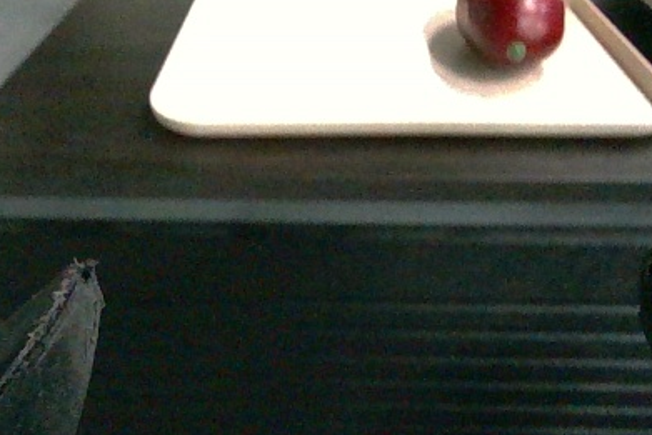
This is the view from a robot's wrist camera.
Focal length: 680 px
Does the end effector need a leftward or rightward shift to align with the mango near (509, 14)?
right
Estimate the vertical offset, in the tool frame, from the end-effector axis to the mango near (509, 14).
84 millimeters down
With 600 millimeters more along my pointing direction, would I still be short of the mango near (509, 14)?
no
